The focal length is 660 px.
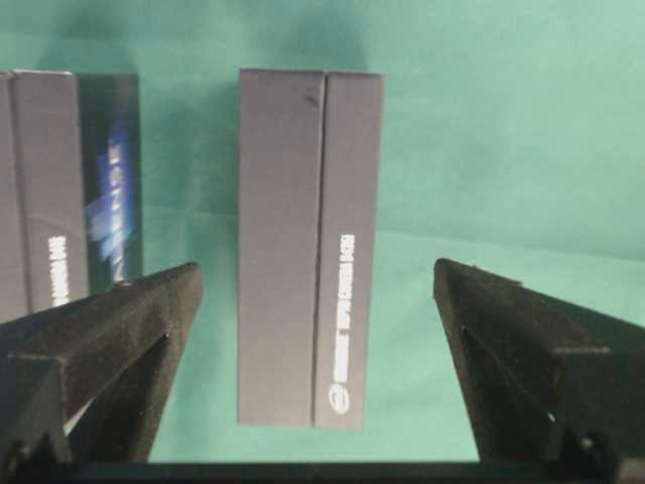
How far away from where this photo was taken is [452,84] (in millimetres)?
320

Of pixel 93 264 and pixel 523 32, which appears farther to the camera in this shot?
pixel 523 32

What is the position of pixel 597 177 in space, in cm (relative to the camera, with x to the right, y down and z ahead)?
(14.1, -3.7, 33.1)

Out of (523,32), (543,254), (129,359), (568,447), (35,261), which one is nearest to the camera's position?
(568,447)

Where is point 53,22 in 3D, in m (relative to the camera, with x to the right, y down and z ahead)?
(-0.127, -0.110, 0.315)

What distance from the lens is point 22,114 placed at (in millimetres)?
236

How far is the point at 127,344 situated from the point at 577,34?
0.909 feet

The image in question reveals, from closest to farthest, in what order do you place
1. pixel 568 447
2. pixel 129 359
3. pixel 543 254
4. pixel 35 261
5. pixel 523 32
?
pixel 568 447, pixel 129 359, pixel 35 261, pixel 523 32, pixel 543 254

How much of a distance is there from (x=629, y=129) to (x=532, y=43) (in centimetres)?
6.6

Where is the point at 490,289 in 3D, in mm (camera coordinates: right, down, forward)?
(34, 8, 128)

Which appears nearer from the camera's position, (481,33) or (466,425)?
(481,33)

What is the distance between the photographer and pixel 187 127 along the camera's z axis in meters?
0.326

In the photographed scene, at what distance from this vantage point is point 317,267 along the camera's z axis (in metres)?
0.253

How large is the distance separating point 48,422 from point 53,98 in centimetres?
17.2

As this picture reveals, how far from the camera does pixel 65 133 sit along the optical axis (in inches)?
9.40

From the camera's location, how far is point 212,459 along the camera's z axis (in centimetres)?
37.8

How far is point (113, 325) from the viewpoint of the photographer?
0.114 meters

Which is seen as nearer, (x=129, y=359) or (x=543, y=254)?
(x=129, y=359)

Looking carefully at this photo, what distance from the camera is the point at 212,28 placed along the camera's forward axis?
31.4 centimetres

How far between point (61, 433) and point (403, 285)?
262mm

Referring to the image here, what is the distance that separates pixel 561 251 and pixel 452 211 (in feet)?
0.204

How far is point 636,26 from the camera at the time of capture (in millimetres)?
311

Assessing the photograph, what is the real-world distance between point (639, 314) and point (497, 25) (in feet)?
0.558
